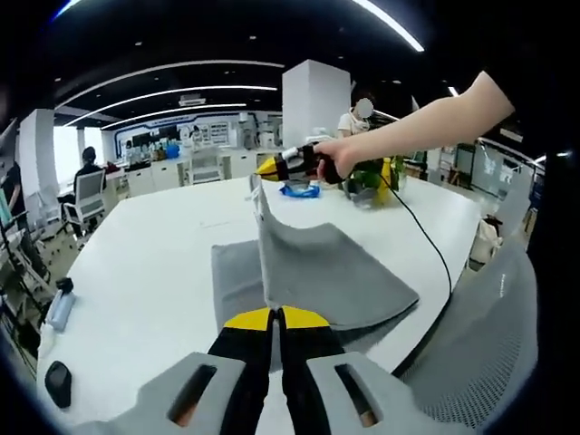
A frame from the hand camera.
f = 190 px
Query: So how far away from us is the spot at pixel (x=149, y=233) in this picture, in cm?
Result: 52cm
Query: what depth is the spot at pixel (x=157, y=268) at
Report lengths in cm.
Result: 37cm
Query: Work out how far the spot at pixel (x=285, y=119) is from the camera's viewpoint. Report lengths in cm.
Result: 383cm
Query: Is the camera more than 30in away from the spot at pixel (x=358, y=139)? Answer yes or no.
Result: No
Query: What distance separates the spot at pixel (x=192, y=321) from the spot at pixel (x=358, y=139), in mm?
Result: 433mm
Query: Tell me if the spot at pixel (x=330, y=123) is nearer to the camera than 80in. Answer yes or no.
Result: No
